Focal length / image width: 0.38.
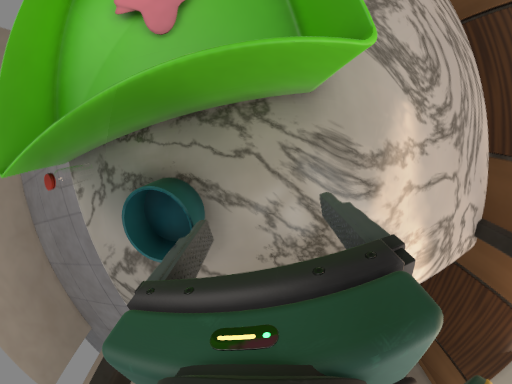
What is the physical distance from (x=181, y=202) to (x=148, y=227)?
0.335 ft

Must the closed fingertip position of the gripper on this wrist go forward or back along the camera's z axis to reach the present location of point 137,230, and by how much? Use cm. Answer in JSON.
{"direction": "forward", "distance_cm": 3.5}

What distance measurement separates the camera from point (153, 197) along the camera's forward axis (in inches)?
9.46

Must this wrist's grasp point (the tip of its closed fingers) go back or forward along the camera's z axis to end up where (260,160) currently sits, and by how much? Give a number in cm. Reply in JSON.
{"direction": "forward", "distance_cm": 5.4}

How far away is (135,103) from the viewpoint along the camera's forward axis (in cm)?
12.3

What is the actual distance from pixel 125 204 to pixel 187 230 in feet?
0.31

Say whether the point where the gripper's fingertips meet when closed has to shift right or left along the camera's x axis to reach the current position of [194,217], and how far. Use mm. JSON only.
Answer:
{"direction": "left", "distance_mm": 76}

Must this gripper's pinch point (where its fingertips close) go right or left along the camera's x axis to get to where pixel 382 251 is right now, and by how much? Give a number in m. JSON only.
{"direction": "right", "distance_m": 0.039}

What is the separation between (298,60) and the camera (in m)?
0.11

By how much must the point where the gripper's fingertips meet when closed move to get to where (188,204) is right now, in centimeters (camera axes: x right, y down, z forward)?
(-8.2, -1.2, 1.8)

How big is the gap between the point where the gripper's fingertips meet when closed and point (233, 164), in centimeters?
8.8

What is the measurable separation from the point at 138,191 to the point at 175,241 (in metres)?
0.10

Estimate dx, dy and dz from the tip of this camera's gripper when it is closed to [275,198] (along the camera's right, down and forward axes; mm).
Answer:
(17, -17, 66)

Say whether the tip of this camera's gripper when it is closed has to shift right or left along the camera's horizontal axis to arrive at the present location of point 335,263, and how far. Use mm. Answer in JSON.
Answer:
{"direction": "right", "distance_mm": 21}

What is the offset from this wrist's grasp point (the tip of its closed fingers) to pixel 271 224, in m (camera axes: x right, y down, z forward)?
(0.013, 0.018, 0.075)

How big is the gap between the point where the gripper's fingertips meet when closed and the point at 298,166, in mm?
94

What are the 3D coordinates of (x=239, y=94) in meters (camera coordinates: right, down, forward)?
(-0.017, -0.100, 0.182)

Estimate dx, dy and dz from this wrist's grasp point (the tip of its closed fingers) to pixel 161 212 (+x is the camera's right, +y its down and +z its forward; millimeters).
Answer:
(-139, 3, 62)

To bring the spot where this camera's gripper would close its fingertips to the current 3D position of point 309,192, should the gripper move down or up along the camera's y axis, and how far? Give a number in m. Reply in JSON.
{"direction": "up", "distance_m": 0.025}

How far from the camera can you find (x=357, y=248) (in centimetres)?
6.7
